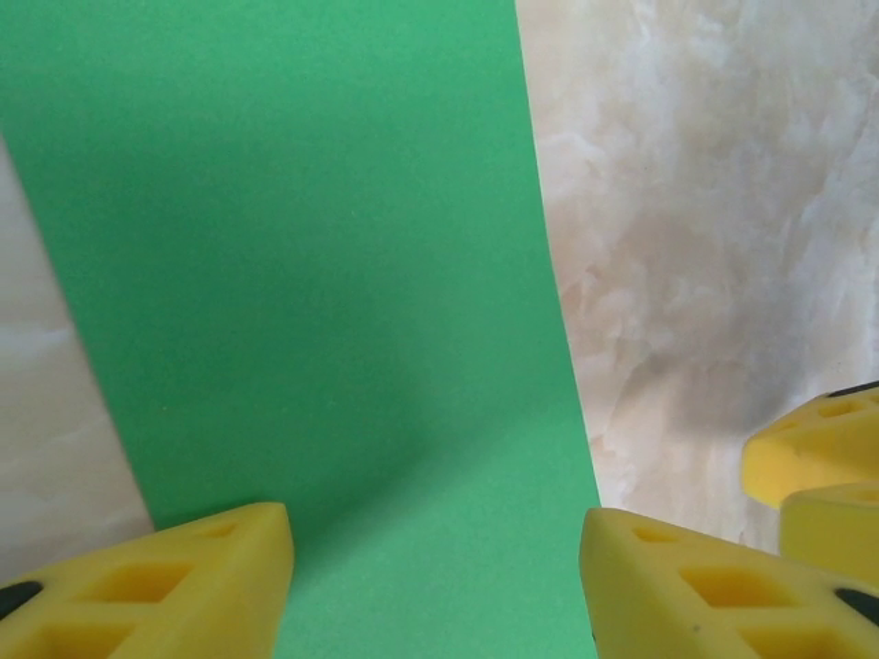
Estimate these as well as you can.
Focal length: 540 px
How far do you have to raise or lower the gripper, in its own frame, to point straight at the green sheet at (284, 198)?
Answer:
You'd move 52 mm up.
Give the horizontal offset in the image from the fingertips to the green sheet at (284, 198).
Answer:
Approximately 26 mm to the left.
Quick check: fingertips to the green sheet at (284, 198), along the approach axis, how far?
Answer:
24 mm from the fingertips.
